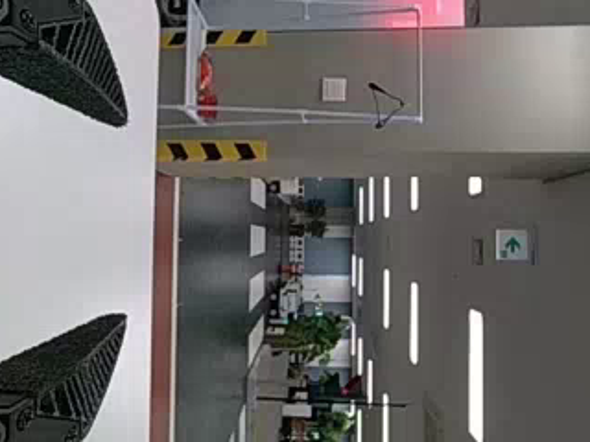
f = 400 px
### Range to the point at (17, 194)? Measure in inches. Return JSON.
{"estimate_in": 13.9}

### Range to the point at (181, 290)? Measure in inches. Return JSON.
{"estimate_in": 128.0}

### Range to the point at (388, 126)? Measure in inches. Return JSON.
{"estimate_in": 83.1}

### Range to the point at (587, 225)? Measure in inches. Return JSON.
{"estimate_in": 95.0}

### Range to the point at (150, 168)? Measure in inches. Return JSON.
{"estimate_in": 24.5}

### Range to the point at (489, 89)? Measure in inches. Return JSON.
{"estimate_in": 82.2}

